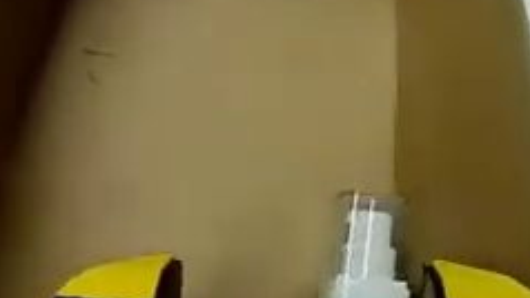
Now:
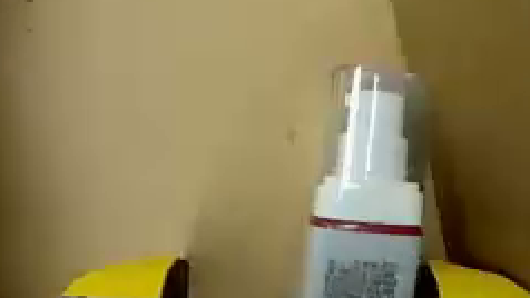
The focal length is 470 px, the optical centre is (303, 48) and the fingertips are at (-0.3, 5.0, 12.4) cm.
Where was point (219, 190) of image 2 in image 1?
[221, 262]
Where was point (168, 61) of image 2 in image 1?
[208, 148]
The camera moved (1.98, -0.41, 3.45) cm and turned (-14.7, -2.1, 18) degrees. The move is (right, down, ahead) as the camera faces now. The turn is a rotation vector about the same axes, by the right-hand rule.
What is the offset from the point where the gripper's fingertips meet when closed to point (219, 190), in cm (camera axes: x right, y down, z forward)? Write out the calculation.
Same point in image 1: (221, 262)
Lens distortion: large, but it mostly cancels out here
Without the rotation = (221, 262) rotated by (14.7, 2.1, -18) degrees = (291, 141)
Parallax in x = 291 - 219 = 72 px
Pixels from centre = 291 - 303 = -12 px
Depth = (focal length · move right - pixels from centre · move ahead) / parallax = (470 · 1.98 - (-12) · 3.45) / 72 = (930.6 - (-41.4)) / 72 = 972 / 72 = 13.5 cm
Right of the camera ≈ -2.5 cm
Down from the camera ≈ 4.3 cm
From the fingertips = (right, down, depth) - fingertips = (-2.5, 4.3, 13.5) - (-0.3, 5.0, 12.4) = (-2.2, -0.7, 1.1) cm
Between the fingers? maybe
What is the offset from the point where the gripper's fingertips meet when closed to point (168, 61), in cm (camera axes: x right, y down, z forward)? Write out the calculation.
Same point in image 1: (208, 148)
Lens distortion: small
Without the rotation = (208, 148) rotated by (14.7, 2.1, -18) degrees = (244, 49)
Parallax in x = 244 - 168 = 76 px
Pixels from centre = 244 - 303 = -59 px
Depth = (focal length · move right - pixels from centre · move ahead) / parallax = (470 · 1.98 - (-59) · 3.45) / 76 = (930.6 - (-203.55)) / 76 = 1134.15 / 76 = 14.9 cm
Right of the camera ≈ -4.5 cm
Down from the camera ≈ 0.4 cm
From the fingertips = (right, down, depth) - fingertips = (-4.5, 0.4, 14.9) - (-0.3, 5.0, 12.4) = (-4.2, -4.6, 2.5) cm
Between the fingers? no
